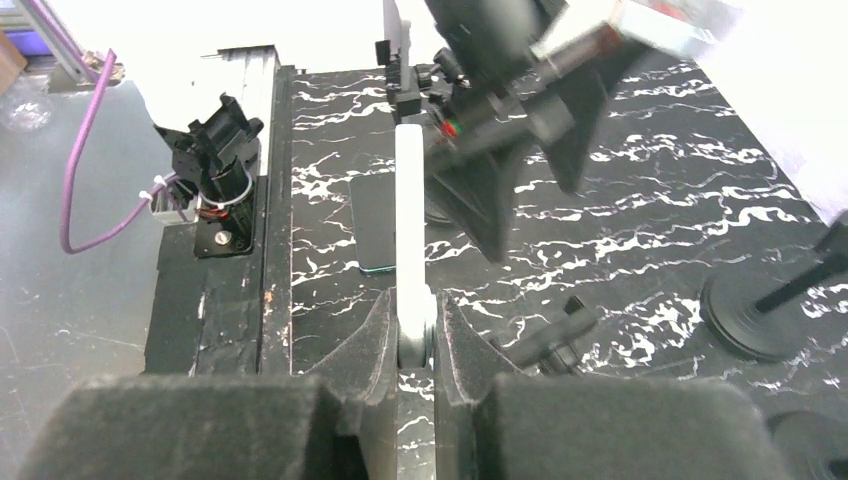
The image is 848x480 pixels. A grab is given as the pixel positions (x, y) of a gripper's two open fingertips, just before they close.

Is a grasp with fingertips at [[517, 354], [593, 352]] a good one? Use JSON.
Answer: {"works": false, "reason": "finger_hits_object"}

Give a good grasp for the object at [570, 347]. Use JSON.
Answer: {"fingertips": [[527, 326], [584, 381]]}

